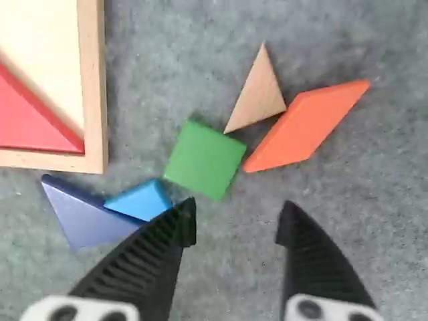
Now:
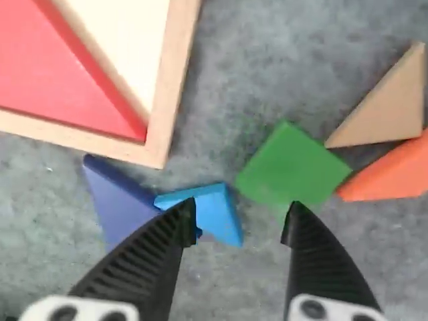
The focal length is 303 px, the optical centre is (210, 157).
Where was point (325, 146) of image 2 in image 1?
[223, 132]
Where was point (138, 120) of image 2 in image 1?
[76, 137]
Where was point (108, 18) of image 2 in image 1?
[41, 66]
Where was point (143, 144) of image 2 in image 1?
[83, 155]
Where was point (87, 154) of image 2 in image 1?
[44, 173]
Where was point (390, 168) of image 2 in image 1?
[273, 139]
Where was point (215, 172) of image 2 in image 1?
[147, 171]
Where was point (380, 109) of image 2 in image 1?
[251, 96]
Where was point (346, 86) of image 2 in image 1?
[225, 85]
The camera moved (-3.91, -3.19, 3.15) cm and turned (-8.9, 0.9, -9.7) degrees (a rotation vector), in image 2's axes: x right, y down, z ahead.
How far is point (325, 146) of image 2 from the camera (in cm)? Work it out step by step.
Same point in image 1: (223, 132)
Lens distortion: small
With the camera's turn undone = (223, 132) rotated by (8.9, -0.9, 9.7) degrees = (227, 86)
Parallax in x = 227 − 325 = -98 px
Pixels from centre = 227 − 210 = 17 px
Depth = (focal length × move right − pixels from centre × move ahead) / parallax = (303 × (-3.91) − 17 × 3.15) / (-98) = (-1184.73 − 53.55) / (-98) = -1238.28 / (-98) = 12.6 cm
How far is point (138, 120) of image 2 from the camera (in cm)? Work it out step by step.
Same point in image 1: (76, 137)
Lens distortion: small
With the camera's turn undone = (76, 137) rotated by (8.9, -0.9, 9.7) degrees = (76, 65)
Parallax in x = 76 − 138 = -62 px
Pixels from centre = 76 − 210 = -134 px
Depth = (focal length × move right − pixels from centre × move ahead) / parallax = (303 × (-3.91) − (-134) × 3.15) / (-62) = (-1184.73 − (-422.1)) / (-62) = -762.63 / (-62) = 12.3 cm
